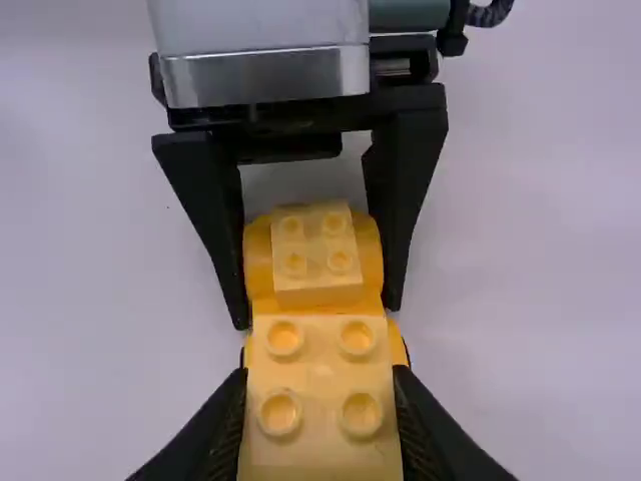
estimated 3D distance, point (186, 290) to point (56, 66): 20 centimeters
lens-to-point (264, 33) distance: 7 centimeters
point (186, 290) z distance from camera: 18 centimeters
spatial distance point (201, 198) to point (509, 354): 14 centimeters
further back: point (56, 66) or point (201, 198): Point (56, 66)
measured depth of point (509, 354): 17 centimeters
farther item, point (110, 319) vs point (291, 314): Point (110, 319)
